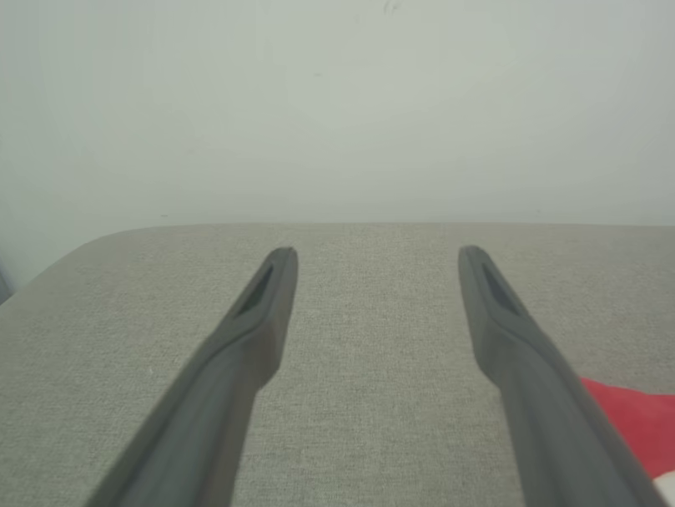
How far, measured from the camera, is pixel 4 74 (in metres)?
0.640

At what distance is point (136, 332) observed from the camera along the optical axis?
35.5 cm

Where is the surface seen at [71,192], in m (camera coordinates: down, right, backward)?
(-0.104, -0.443, -0.734)

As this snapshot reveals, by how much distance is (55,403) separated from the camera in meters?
0.302

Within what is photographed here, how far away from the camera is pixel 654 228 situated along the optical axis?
466 millimetres

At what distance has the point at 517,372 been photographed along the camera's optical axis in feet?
0.226

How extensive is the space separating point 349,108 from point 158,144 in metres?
0.306

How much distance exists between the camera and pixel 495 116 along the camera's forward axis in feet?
1.945

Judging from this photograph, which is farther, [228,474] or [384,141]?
[384,141]

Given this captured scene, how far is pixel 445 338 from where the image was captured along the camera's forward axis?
0.317 m

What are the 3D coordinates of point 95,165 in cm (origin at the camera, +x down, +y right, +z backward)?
(-14.4, -39.0, -70.4)

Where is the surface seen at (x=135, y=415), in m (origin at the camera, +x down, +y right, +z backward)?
(0.103, -0.128, -0.284)

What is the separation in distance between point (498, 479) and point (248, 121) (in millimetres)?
574

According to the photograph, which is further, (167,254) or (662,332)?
(167,254)

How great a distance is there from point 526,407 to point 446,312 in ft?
0.939

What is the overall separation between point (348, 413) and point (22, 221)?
30.26 inches

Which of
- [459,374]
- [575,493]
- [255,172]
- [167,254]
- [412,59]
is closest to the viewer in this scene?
[575,493]

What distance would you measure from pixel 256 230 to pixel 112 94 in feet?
1.106

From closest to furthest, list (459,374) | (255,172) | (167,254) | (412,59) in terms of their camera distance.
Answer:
(459,374) < (167,254) < (412,59) < (255,172)

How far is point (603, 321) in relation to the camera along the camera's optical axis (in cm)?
31.8

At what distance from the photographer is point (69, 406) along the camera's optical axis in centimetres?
29.7

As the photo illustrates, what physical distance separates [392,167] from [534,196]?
0.807 ft
